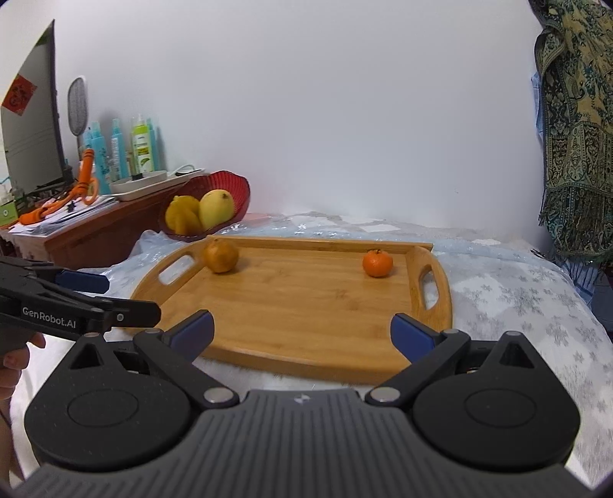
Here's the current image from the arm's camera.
The actual distance between the point at x=219, y=56 and the tangerine at x=377, y=262 is close to seven hundred twenty-two millimetres.
Between the point at x=276, y=168 and the tangerine at x=377, y=262, the greater distance from the camera belongs to the point at x=276, y=168.
Seen from the camera, the point at x=314, y=71 lies at a depth of six hundred one millimetres.
From where the picture was taken, the point at x=397, y=253 is about four hundred ten millimetres away.
For the point at x=304, y=322 versus the point at x=219, y=56, closer to the camera is the point at x=304, y=322.
Seen from the camera, the point at x=288, y=365 lies at a depth of two hundred sixteen millimetres.
